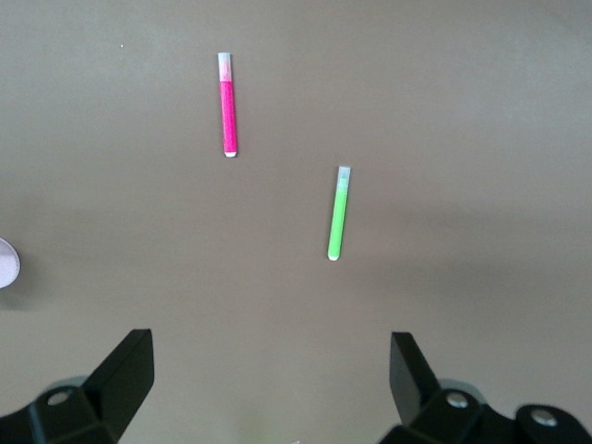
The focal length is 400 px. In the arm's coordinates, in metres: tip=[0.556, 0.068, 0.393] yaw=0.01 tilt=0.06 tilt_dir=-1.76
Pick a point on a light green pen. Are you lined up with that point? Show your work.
Light green pen: pixel (345, 170)
Going straight down, the gripper lands at: (295, 188)
Offset right in the image: about 0.068 m
Offset up in the image: about 0.025 m
Image right, in the arm's axes = (cos(yaw), sin(yaw)) = (cos(0.01), sin(0.01)) = (1.000, 0.010)
Image up, in the arm's axes = (-sin(yaw), cos(yaw)) = (-0.010, 1.000)
Move = offset right * image right + offset up * image up = 0.068 * (1.000, 0.010) + 0.025 * (-0.010, 1.000) = (0.068, 0.026) m
Target = tip + move = (0.556, 0.068) + (0.068, 0.026) = (0.624, 0.094) m
Length of the move = sqrt(0.068^2 + 0.026^2) = 0.073 m
Lined up (within 0.02 m)? 0.073 >= 0.02, so no
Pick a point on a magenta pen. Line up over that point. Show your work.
Magenta pen: pixel (224, 57)
Going straight down, the gripper lands at: (295, 188)
Offset right in the image: about -0.087 m
Offset up in the image: about 0.173 m
Image right, in the arm's axes = (cos(yaw), sin(yaw)) = (cos(0.01), sin(0.01)) = (1.000, 0.010)
Image up, in the arm's axes = (-sin(yaw), cos(yaw)) = (-0.010, 1.000)
Move = offset right * image right + offset up * image up = -0.087 * (1.000, 0.010) + 0.173 * (-0.010, 1.000) = (-0.089, 0.172) m
Target = tip + move = (0.556, 0.068) + (-0.089, 0.172) = (0.467, 0.240) m
Length of the move = sqrt((-0.089)^2 + 0.172^2) = 0.194 m
Lined up already (within 0.02 m)? 0.194 >= 0.02, so no
